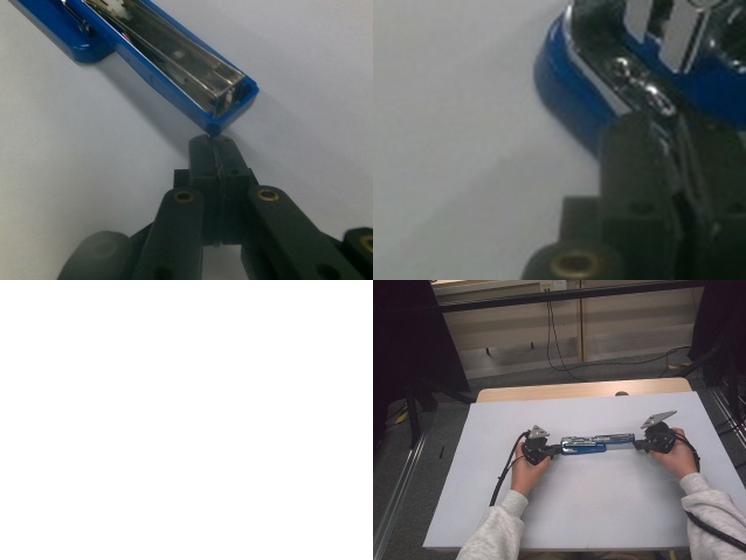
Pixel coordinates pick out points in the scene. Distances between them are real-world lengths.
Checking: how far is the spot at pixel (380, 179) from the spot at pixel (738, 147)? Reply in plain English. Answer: In the real scene, the spot at pixel (380, 179) and the spot at pixel (738, 147) are separated by 68 mm, point to point.
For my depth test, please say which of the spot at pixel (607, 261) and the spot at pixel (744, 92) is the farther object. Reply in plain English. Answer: As for the spot at pixel (607, 261) and the spot at pixel (744, 92), the farther away is the spot at pixel (744, 92).
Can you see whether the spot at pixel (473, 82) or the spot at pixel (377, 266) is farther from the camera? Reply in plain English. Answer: Comparing the spot at pixel (473, 82) with the spot at pixel (377, 266), the object at greater depth is the spot at pixel (473, 82).
